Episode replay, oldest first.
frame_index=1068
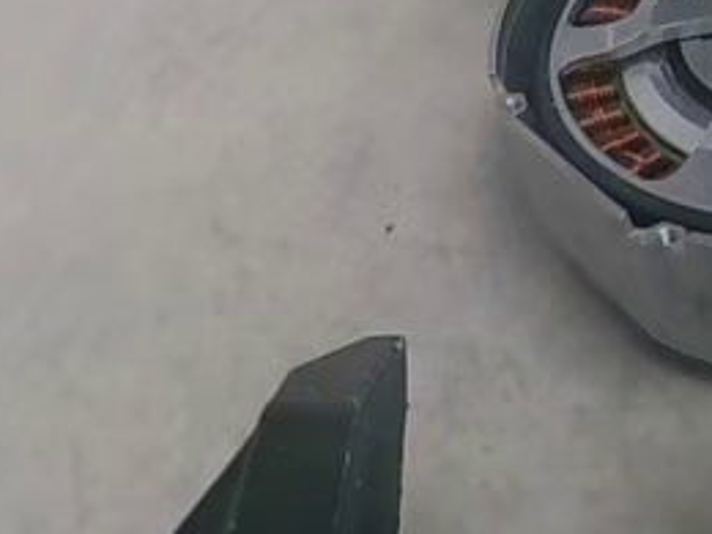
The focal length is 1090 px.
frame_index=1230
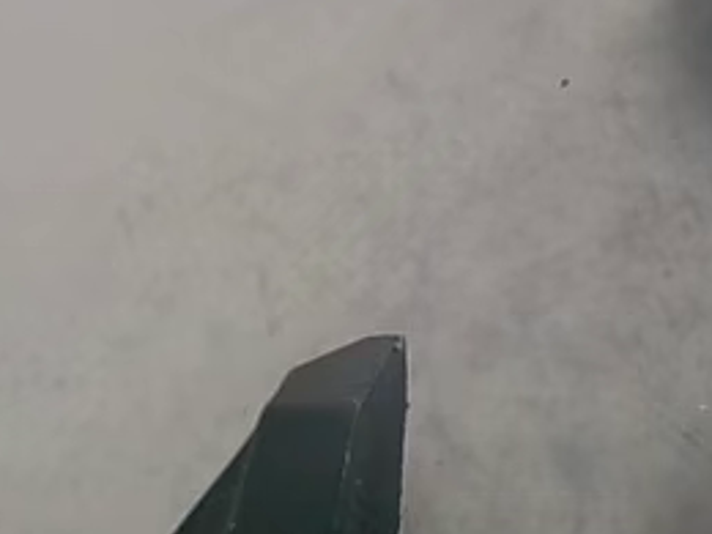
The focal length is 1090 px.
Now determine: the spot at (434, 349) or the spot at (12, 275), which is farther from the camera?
the spot at (12, 275)
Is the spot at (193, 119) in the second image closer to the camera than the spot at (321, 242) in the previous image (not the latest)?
no
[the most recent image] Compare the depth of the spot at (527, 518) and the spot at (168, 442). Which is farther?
the spot at (168, 442)
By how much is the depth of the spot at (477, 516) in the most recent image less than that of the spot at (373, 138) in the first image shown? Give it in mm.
53 mm
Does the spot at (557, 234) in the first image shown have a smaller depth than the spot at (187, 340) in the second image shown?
yes
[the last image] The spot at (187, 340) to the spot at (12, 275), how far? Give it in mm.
about 44 mm
